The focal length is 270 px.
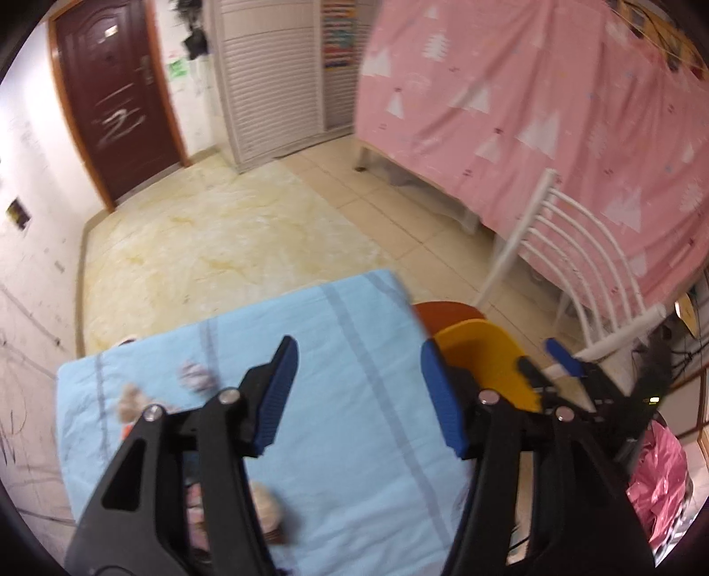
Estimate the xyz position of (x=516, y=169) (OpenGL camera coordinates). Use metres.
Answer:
(0.693, 0.485, -0.988)

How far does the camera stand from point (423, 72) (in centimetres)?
104.3

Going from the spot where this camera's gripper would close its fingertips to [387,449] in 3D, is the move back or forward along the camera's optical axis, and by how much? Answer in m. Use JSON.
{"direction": "forward", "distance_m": 0.100}

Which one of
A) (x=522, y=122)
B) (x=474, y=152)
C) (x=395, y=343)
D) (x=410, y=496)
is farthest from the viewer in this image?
(x=474, y=152)

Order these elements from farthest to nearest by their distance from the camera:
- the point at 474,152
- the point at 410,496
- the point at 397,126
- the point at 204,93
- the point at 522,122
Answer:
1. the point at 204,93
2. the point at 397,126
3. the point at 474,152
4. the point at 522,122
5. the point at 410,496

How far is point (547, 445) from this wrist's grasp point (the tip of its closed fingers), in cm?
9.5

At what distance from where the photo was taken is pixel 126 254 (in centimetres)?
132.5

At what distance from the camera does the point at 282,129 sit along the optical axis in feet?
5.795

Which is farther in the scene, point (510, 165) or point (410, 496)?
point (510, 165)

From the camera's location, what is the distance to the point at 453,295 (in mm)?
1244

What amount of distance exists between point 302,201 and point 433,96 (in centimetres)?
97.0

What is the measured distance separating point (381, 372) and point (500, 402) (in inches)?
8.48

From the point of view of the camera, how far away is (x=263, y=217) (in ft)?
4.960

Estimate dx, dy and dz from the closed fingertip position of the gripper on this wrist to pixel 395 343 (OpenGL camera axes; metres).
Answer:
(0.041, -0.035, -0.168)

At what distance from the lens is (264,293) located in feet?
3.982

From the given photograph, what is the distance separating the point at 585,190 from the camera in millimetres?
804

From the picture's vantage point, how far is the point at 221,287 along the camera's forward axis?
1.218m

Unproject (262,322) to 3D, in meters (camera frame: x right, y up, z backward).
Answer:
(-0.114, -0.050, -0.305)

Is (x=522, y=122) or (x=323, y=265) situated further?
(x=323, y=265)

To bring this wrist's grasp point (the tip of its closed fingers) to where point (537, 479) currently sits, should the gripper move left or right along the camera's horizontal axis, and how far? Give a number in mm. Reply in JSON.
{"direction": "right", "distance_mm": 54}

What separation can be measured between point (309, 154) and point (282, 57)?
0.823 m

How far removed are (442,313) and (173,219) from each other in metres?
1.745

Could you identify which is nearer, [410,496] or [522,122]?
[410,496]

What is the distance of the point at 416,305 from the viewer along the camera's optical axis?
718 mm

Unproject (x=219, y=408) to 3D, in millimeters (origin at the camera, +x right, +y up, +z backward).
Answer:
(-43, -40, -70)

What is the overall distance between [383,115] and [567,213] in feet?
3.594

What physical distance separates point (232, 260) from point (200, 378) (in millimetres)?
1201
